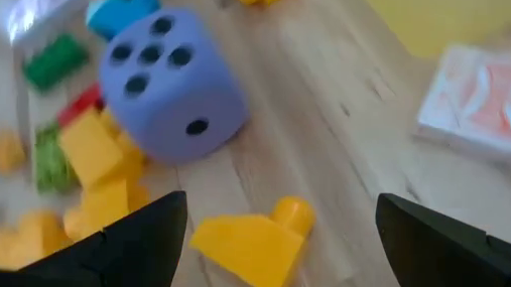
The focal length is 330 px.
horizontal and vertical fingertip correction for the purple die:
61 mm left; 23 mm up.
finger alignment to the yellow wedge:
10 mm left; 64 mm down.
